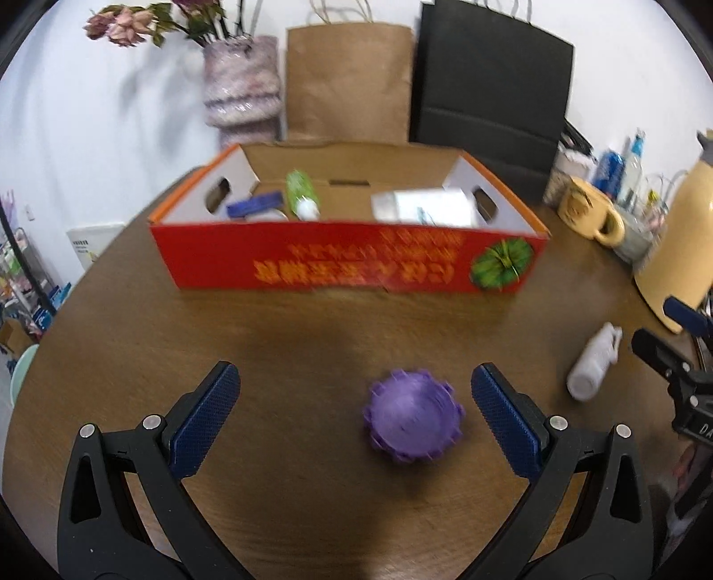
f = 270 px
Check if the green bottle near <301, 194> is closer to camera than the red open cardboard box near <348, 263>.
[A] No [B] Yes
[A]
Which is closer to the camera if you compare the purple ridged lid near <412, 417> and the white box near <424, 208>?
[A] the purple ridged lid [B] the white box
[A]
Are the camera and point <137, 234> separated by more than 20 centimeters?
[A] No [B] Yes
[B]
